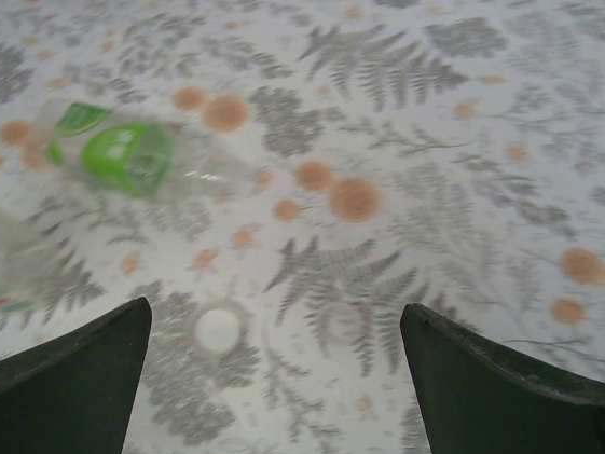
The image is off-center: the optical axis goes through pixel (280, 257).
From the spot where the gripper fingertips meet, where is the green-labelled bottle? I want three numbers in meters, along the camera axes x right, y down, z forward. (-0.107, -0.094, 0.175)
